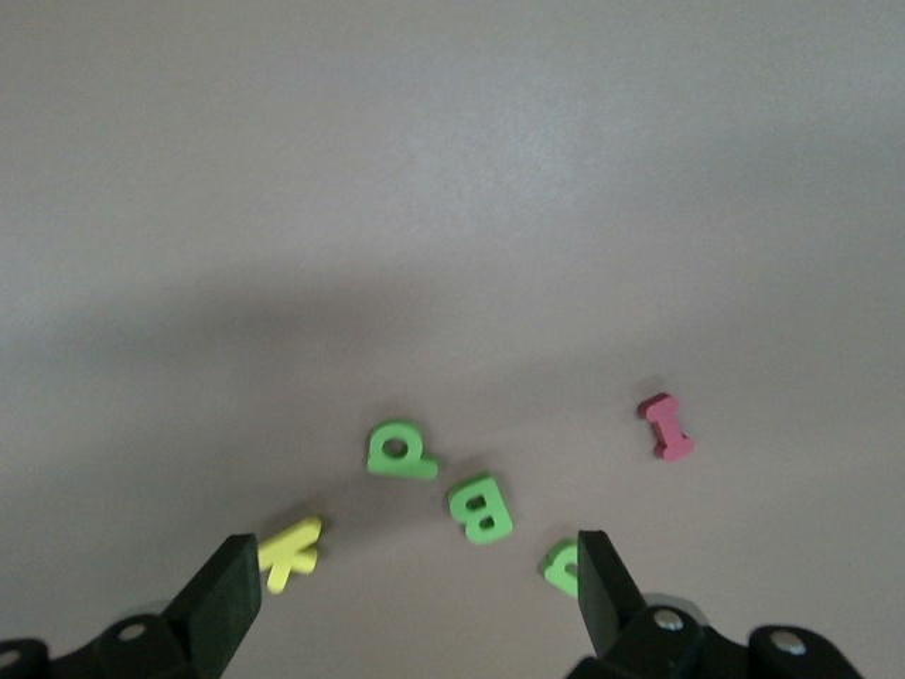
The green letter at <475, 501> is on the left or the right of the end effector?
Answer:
right
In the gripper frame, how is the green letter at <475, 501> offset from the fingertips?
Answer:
2.1 cm right, 2.7 cm down and 9.4 cm forward.
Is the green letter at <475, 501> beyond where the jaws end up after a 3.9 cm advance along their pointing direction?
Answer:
Yes.
